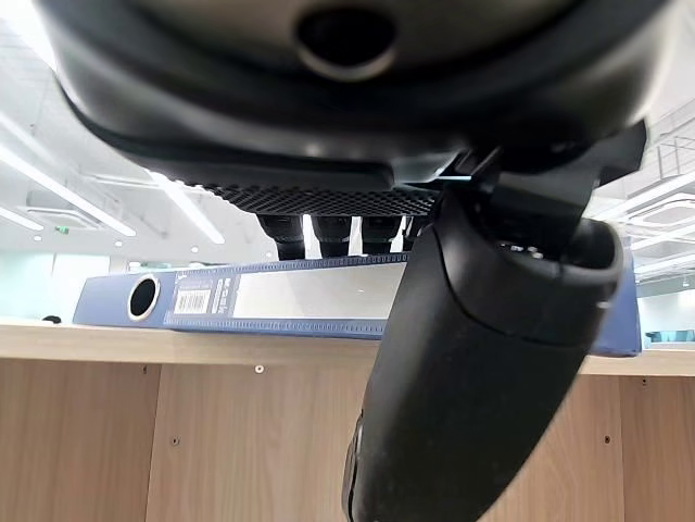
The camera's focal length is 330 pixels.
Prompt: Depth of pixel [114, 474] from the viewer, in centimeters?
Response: The camera is 32 centimeters from pixel [114, 474].

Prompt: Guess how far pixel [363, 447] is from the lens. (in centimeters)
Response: Depth: 8 centimeters.

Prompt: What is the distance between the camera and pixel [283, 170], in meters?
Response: Its depth is about 0.06 meters.

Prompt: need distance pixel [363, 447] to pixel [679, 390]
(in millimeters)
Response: I'd say 505 millimeters.

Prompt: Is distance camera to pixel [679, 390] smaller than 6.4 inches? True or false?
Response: False.

